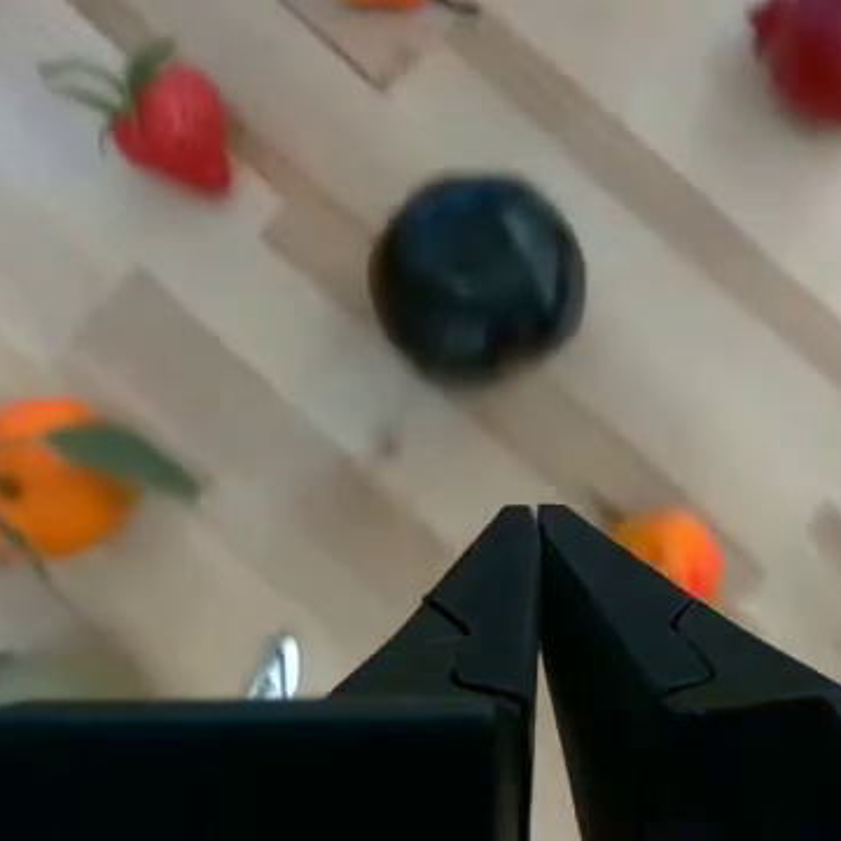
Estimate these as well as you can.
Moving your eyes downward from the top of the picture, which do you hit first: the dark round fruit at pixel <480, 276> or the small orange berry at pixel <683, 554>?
the dark round fruit
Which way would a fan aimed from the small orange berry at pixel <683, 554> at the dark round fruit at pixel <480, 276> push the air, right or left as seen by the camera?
left
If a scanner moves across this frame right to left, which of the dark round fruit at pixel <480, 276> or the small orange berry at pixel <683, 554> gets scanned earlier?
the small orange berry
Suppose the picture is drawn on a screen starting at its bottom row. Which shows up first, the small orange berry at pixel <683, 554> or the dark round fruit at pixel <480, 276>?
the small orange berry
